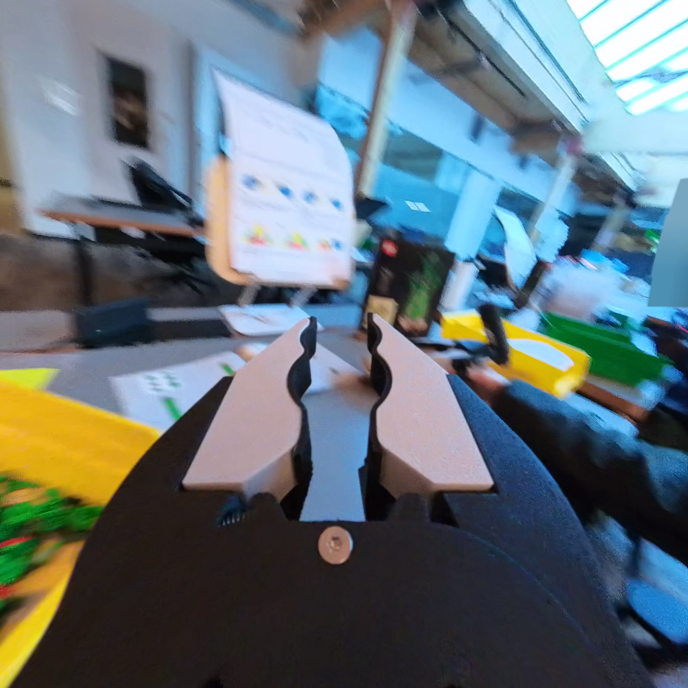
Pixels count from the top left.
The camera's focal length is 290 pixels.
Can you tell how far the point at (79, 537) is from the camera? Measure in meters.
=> 0.241 meters
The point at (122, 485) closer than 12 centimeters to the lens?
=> yes
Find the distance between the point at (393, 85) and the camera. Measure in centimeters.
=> 291.9 centimeters
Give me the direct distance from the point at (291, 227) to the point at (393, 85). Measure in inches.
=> 131.6 inches
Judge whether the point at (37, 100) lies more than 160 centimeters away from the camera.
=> yes
